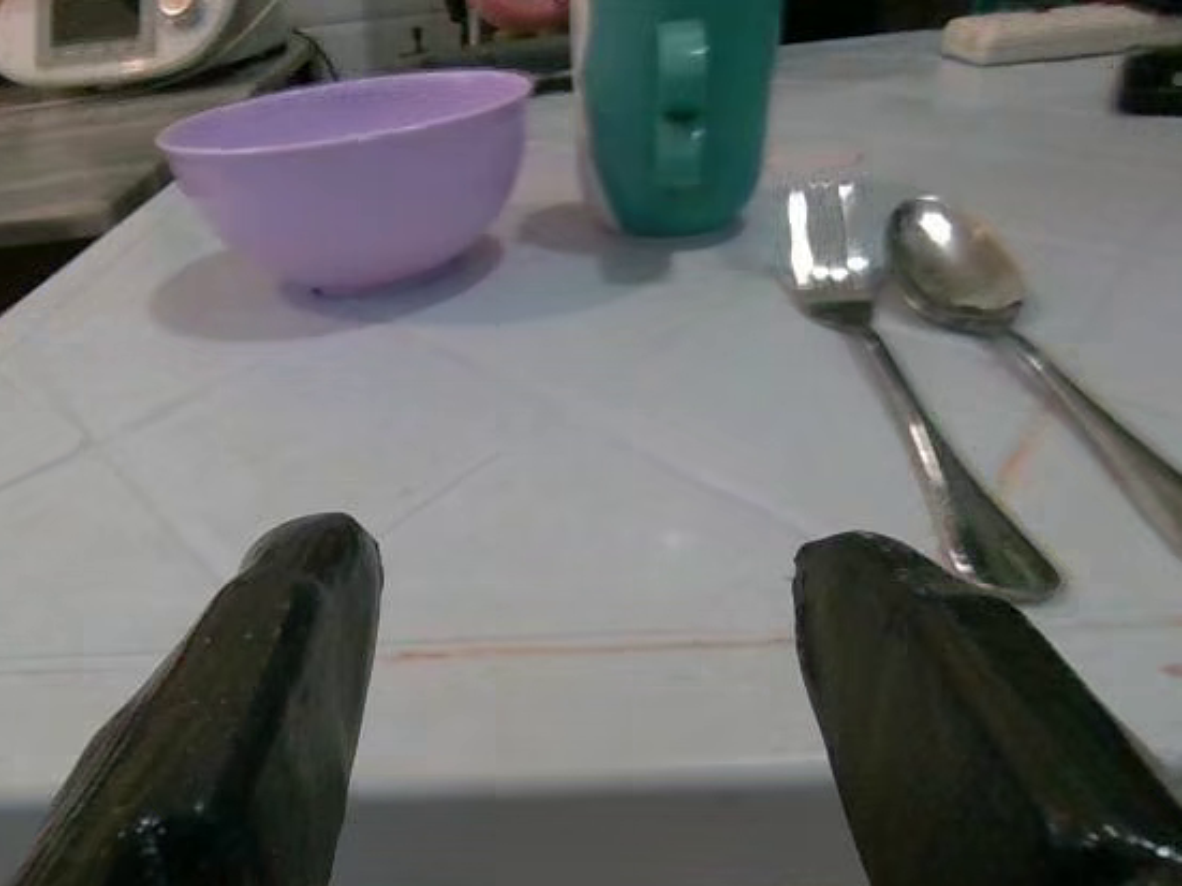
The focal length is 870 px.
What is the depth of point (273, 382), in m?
0.292
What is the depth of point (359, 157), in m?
0.284
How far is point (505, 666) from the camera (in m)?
0.174
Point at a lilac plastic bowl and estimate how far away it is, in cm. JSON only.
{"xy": [359, 183], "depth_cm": 29.2}
